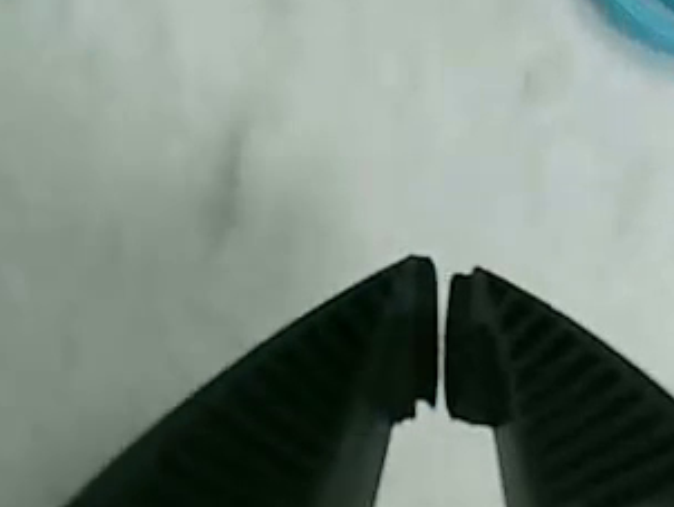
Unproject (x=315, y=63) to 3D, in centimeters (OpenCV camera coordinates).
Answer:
(-0.5, -3.9, 21.0)

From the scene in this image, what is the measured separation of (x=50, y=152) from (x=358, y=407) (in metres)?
0.115

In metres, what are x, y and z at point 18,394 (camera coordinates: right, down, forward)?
(-0.056, 0.025, 0.197)

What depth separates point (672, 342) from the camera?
20.6 cm

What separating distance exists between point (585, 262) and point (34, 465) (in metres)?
0.111

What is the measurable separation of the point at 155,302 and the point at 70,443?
0.028 m

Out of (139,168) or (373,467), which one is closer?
(373,467)

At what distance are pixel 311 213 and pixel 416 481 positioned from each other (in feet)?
0.182

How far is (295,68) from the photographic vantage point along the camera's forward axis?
210mm

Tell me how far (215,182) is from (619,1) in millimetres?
94

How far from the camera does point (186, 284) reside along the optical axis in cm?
20.1

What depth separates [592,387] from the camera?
4.39 inches

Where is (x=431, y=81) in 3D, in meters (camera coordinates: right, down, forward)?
(0.020, -0.036, 0.211)

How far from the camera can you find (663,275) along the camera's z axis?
209mm

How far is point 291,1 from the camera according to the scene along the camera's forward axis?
0.212 meters

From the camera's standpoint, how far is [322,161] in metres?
0.207

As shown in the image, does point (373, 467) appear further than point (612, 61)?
No

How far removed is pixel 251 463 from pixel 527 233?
0.118m

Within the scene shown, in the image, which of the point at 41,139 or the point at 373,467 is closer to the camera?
the point at 373,467

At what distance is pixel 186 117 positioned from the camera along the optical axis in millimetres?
207

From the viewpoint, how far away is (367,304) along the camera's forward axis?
0.432 feet
